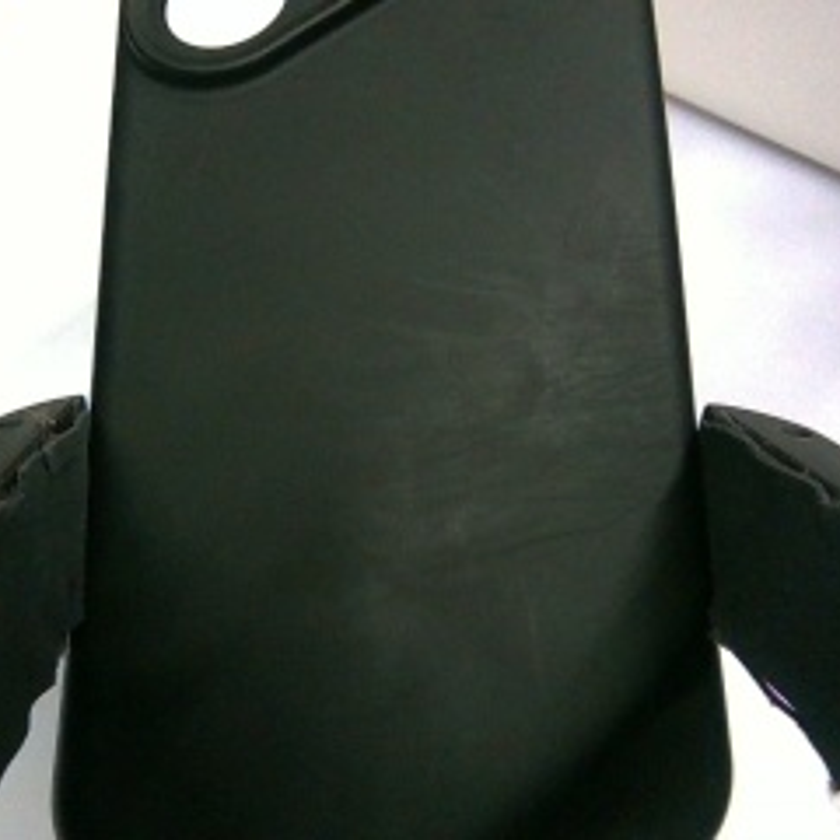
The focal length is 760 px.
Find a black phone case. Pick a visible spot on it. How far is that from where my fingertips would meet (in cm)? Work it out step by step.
Where the fingertips would meet: at (383, 471), depth ≈ 11.4 cm
Black phone case: at (393, 652), depth ≈ 8.9 cm
Forward = object depth − fingertip depth = 8.9 − 11.4 = -2.5 cm
Right of the fingertips ≈ -0.1 cm
Down from the fingertips ≈ 2.0 cm
Straight-line distance = √(forward² + right² + down²) = √((-2.5)² + (-0.1)² + 2.0²) = 3.2 cm
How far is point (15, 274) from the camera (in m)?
0.229
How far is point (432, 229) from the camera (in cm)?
9.9
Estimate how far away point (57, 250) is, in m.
0.234
